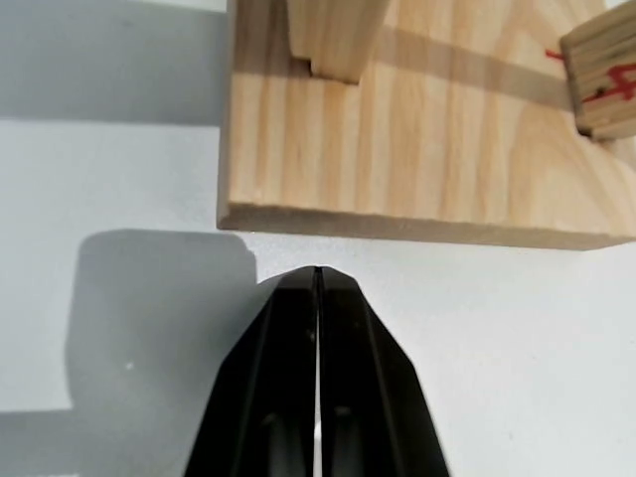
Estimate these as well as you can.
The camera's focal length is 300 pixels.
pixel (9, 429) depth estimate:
7.6 cm
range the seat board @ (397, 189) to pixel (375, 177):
0.8 cm
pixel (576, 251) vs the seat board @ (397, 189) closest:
the seat board @ (397, 189)
